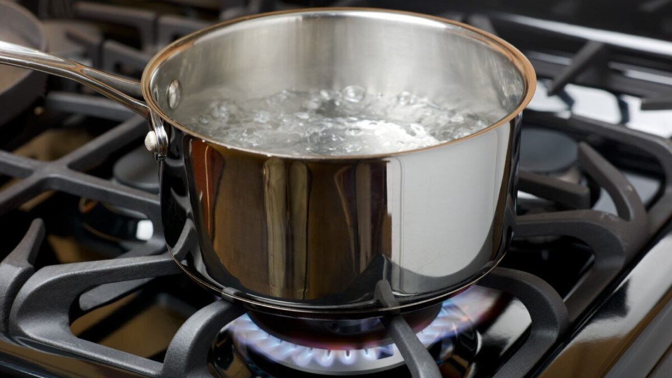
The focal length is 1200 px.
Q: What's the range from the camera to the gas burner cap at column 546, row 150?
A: About 74.2 centimeters
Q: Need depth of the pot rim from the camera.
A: About 63.1 centimeters
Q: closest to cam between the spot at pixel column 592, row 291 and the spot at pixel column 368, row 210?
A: The spot at pixel column 368, row 210
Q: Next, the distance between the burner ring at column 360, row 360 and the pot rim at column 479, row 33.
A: About 18.3 centimeters
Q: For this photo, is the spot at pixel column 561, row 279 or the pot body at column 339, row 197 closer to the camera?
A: The pot body at column 339, row 197
